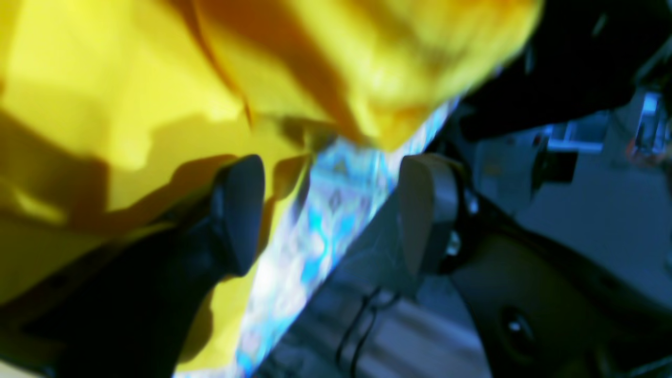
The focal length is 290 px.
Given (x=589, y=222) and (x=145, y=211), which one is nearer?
(x=145, y=211)

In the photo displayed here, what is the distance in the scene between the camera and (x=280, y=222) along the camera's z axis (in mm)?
165

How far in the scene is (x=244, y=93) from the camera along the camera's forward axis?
0.12m

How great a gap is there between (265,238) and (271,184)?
0.101ft

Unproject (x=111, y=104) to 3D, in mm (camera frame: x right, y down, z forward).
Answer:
(-78, -30, 96)

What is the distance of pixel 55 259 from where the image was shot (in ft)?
0.30

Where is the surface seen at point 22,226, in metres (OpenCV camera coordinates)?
(-0.097, 0.011, 0.085)

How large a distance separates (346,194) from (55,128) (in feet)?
0.50

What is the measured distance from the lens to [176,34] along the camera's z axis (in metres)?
0.10

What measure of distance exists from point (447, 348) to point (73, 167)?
0.719ft

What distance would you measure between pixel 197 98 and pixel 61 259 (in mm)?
73

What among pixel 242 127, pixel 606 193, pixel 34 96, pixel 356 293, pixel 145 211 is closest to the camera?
pixel 34 96

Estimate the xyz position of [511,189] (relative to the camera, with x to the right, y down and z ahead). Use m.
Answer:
(1.333, -0.015, 2.227)

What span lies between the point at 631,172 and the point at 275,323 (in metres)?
2.83

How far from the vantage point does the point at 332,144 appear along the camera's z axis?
18.5 cm

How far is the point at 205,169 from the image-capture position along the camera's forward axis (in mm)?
124

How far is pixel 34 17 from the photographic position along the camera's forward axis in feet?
0.25

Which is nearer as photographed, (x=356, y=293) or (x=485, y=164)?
(x=356, y=293)

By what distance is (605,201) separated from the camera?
2.12m

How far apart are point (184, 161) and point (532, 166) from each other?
97.99 inches

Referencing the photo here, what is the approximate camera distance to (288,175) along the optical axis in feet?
0.54

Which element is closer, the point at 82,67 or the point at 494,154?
the point at 82,67

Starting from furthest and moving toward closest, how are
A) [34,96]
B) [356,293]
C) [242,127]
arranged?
[356,293] → [242,127] → [34,96]
